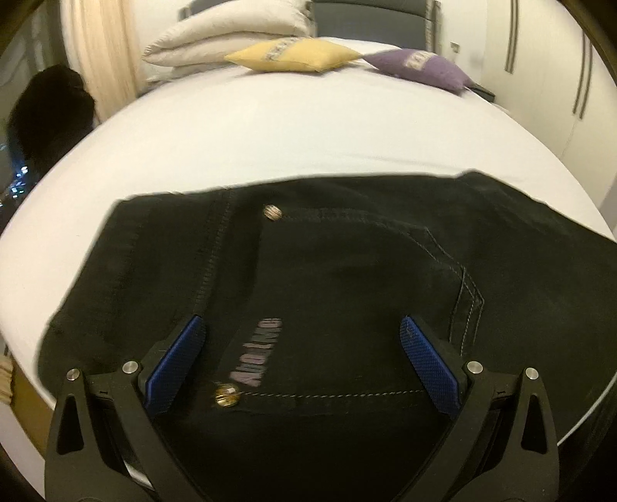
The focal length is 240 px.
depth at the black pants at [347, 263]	14 centimeters
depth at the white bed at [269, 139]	31 centimeters
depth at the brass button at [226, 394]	9 centimeters
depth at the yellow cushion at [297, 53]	61 centimeters
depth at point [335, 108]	39 centimeters
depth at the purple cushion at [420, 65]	61 centimeters
